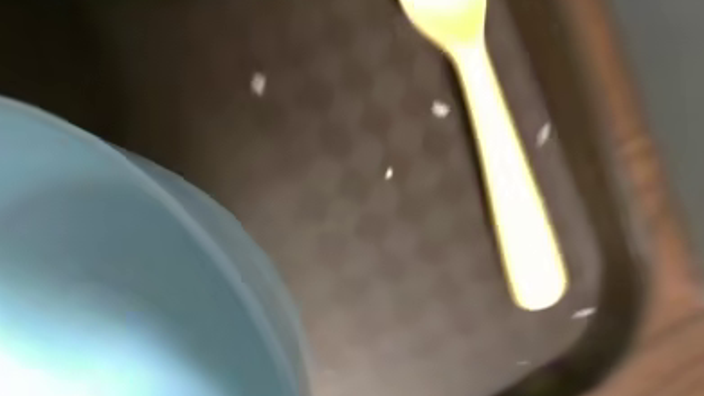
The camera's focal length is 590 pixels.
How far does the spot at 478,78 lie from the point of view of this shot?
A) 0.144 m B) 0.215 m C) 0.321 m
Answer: B)
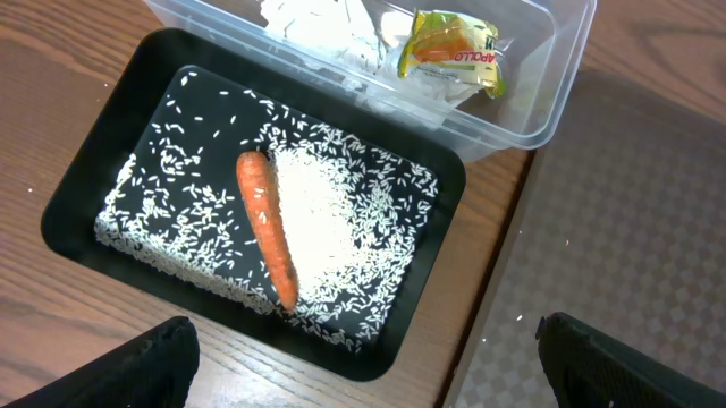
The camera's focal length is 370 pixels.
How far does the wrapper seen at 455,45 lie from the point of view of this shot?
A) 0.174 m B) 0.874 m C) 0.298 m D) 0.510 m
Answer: C)
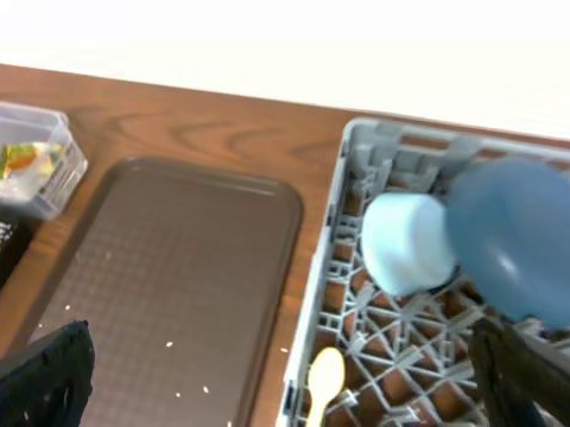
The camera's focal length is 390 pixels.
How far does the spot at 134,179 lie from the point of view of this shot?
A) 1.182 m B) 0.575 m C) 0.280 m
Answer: B)
